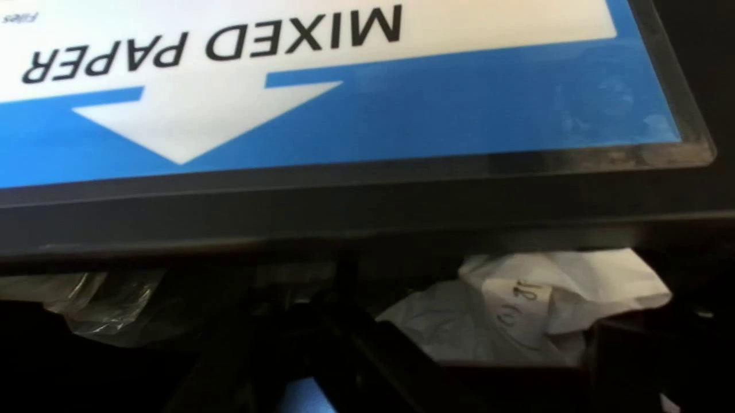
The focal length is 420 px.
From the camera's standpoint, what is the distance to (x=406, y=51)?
0.442 ft

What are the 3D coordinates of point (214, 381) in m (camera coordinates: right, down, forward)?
(-0.032, 0.036, 0.087)

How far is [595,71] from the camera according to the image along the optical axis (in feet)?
0.397

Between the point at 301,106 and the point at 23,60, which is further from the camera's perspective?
the point at 23,60

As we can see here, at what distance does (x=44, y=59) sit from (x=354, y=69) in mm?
122

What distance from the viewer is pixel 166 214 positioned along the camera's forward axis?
0.122m

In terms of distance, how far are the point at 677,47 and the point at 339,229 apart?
0.110 metres

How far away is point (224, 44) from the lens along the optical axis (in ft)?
0.488

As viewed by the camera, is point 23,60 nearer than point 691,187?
No

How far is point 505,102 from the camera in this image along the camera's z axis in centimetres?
12.1

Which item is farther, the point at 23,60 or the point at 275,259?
the point at 23,60

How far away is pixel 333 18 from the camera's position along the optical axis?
0.481ft

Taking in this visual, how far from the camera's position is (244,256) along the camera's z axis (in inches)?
4.81

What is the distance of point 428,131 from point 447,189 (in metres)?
0.019

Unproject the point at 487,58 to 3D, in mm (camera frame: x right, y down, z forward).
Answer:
(36, -46, 129)

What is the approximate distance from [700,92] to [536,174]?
1.99 inches

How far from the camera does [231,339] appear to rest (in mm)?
101

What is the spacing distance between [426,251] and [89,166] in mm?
109

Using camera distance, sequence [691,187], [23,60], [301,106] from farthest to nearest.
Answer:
[23,60], [301,106], [691,187]

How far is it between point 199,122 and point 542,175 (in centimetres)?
10.4

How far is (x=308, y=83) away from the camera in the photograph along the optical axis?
13.5cm

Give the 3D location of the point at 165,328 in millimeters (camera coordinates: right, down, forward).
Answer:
(-169, 99, 350)

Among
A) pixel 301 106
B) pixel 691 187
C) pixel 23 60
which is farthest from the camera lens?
pixel 23 60
